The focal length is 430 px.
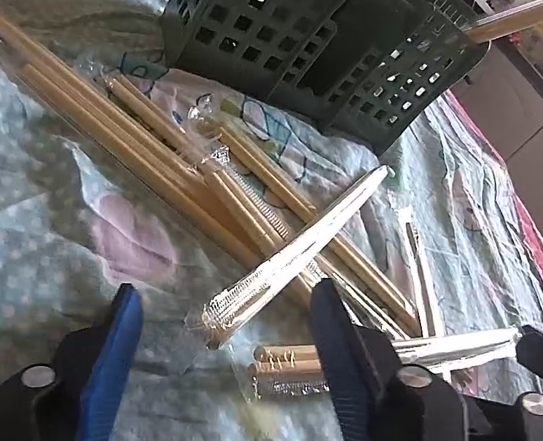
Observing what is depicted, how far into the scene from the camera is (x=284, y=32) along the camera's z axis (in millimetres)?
208

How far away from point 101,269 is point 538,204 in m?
1.70

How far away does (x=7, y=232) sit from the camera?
0.11 meters

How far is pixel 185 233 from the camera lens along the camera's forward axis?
153mm

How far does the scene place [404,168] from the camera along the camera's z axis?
305 millimetres

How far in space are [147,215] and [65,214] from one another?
30 millimetres

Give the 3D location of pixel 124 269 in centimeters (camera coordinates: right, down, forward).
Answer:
(-4.6, 1.6, 12.9)

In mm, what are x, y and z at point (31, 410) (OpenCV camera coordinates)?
(-43, 37, 66)

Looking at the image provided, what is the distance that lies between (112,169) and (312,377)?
101mm

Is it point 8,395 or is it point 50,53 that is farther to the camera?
point 50,53

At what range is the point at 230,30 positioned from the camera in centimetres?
20.0

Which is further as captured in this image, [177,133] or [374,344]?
[177,133]

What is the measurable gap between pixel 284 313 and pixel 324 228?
0.140 feet

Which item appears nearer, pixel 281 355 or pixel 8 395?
pixel 8 395

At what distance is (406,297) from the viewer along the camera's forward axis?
0.21 meters

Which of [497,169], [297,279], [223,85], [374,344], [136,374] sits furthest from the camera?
[497,169]

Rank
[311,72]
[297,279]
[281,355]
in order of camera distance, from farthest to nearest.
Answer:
[311,72]
[297,279]
[281,355]

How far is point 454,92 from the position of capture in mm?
1604

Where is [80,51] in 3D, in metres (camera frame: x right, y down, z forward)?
(-0.085, -0.076, 0.170)

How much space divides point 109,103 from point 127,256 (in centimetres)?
6.6

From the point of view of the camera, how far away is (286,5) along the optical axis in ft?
0.64

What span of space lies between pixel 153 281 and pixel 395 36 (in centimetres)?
18.7

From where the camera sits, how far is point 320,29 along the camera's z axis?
0.703 feet
